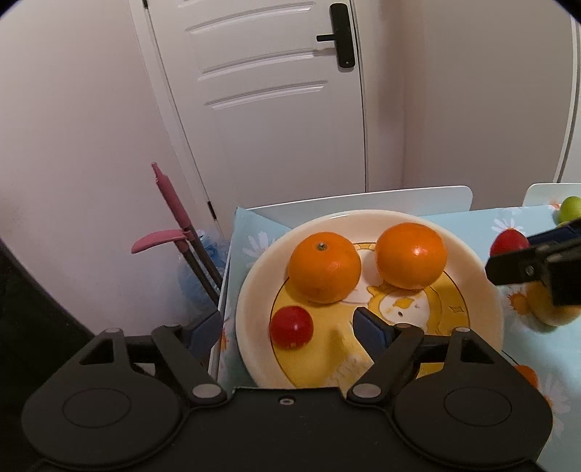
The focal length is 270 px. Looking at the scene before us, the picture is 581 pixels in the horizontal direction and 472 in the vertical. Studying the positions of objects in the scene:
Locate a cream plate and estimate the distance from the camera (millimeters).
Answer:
(472, 291), 184 millimeters

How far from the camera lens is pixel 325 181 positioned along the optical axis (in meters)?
1.22

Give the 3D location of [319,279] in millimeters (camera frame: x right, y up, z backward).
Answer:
(24, -20, -197)

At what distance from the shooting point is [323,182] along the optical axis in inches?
48.35

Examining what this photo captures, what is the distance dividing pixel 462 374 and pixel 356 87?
1.12 m

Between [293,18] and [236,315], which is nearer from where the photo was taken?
[236,315]

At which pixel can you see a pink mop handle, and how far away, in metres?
[171,196], 0.366 metres

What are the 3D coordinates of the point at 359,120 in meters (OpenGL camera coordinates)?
(0.302, 0.549, -1.012)

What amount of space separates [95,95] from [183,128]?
0.49 metres

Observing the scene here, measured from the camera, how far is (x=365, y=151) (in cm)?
111.2

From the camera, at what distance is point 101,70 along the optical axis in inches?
21.43

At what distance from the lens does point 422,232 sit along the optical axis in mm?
196

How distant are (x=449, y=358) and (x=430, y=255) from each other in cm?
13.4

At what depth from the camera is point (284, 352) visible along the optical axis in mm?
191

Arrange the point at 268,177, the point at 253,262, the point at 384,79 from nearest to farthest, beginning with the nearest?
1. the point at 253,262
2. the point at 384,79
3. the point at 268,177

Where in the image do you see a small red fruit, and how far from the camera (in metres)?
[291,328], 0.181 metres

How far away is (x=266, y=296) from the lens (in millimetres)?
218

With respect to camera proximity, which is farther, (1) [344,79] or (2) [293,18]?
(1) [344,79]

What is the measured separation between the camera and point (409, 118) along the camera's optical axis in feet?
3.12

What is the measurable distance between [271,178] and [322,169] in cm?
23.8
